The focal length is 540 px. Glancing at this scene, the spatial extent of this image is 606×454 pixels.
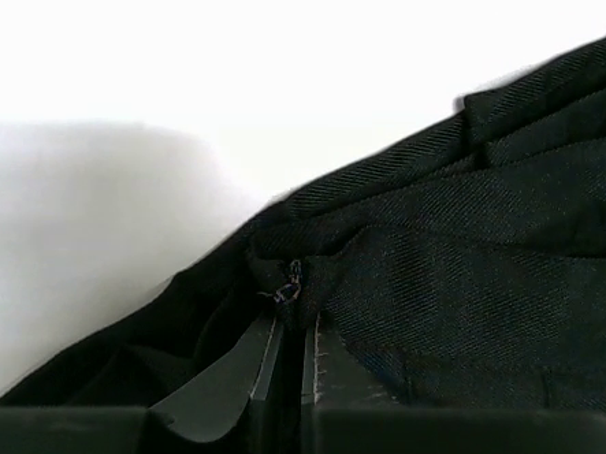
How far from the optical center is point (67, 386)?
0.135 meters

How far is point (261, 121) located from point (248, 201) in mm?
20

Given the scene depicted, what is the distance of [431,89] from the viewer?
144 millimetres

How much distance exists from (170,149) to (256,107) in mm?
23

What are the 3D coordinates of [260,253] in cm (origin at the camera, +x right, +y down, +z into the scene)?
(-1.1, 0.7, 13.5)

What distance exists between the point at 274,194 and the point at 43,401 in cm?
7.8

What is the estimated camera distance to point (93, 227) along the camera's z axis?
0.129 m

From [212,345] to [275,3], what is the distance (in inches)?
3.32

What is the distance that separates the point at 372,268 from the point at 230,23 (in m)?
0.069

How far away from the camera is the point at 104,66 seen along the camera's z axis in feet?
0.397

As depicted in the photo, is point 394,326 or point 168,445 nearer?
point 168,445

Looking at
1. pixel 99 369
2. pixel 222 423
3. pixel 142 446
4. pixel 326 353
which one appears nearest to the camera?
pixel 142 446

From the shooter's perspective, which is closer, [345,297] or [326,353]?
[326,353]

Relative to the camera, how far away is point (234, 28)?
0.416 feet

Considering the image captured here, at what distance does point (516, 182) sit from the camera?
0.148m

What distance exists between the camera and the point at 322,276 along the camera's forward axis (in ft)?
0.445

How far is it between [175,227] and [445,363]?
8.5 centimetres

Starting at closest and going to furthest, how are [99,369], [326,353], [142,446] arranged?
[142,446]
[326,353]
[99,369]

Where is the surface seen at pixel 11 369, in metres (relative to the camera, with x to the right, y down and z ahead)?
(-0.073, 0.036, 0.133)

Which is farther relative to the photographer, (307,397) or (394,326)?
(394,326)

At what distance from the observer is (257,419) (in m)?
0.076

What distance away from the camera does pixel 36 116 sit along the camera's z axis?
12.0 cm

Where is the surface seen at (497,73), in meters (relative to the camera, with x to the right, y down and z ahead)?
(0.053, -0.042, 0.148)
